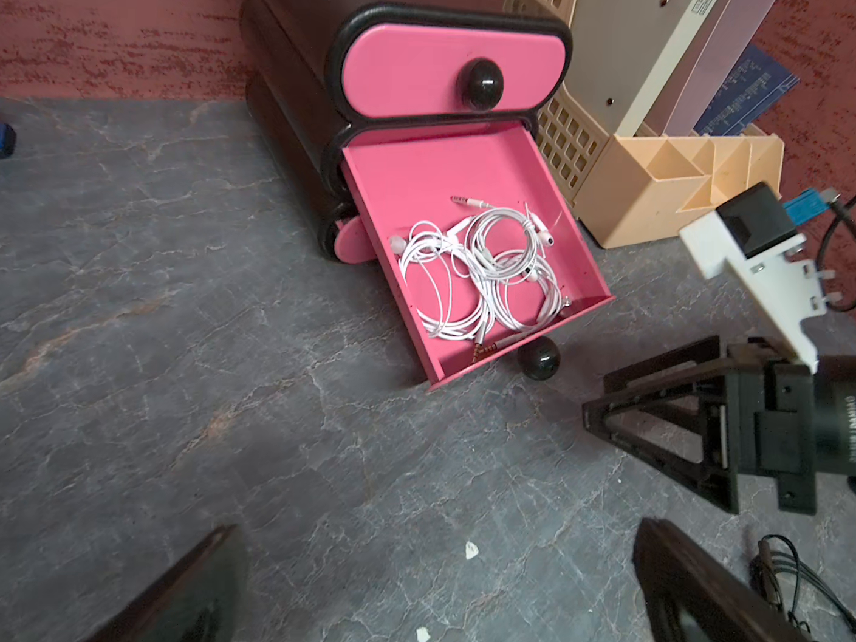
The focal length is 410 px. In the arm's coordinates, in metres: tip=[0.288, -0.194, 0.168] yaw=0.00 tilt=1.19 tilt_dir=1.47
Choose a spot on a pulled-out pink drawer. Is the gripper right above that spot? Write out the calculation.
Pulled-out pink drawer: pixel (404, 170)
Where the gripper would land: (361, 621)
Offset right in the picture ≈ -0.011 m (as if seen from straight overhead; perspective puts the point's pixel right of the landing spot)
Offset up in the picture ≈ 0.256 m
Picture right, in the arm's axes = (cos(yaw), sin(yaw)) = (cos(0.00), sin(0.00)) = (1.000, 0.000)
Picture up, in the arm's axes = (-sin(yaw), cos(yaw)) = (0.000, 1.000)
Move = offset right × picture right + offset up × picture up = -0.011 × (1.000, 0.000) + 0.256 × (0.000, 1.000) = (-0.011, 0.256) m
New position = tip + move = (0.288, -0.194) + (-0.011, 0.256) = (0.277, 0.062) m
Distance to move = √((-0.011)² + 0.256²) = 0.256 m
Lined up (within 0.02 m)? 0.256 ≥ 0.02, so no
